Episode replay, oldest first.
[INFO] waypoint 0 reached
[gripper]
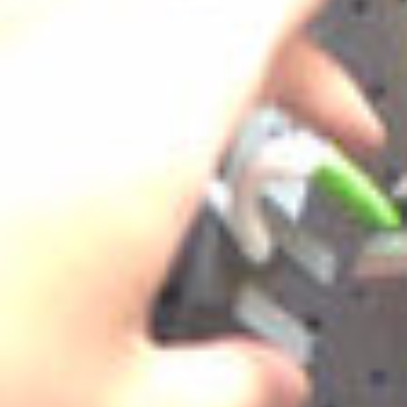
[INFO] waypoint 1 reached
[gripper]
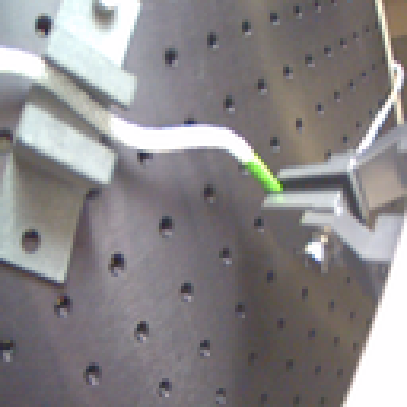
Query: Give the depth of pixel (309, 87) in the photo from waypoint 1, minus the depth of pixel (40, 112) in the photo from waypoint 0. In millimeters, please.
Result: 85
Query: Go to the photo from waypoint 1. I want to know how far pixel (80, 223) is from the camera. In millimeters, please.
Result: 118
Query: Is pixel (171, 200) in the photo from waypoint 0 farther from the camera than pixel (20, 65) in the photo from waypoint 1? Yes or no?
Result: yes
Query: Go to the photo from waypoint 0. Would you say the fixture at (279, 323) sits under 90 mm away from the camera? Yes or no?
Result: no
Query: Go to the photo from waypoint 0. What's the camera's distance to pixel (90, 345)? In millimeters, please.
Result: 114
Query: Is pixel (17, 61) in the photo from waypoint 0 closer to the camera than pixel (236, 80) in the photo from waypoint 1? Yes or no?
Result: yes
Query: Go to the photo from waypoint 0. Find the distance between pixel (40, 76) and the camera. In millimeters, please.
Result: 116
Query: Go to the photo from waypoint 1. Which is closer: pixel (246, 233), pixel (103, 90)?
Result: pixel (103, 90)
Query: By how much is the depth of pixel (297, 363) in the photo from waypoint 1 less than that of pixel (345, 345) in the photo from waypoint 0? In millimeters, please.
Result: 62
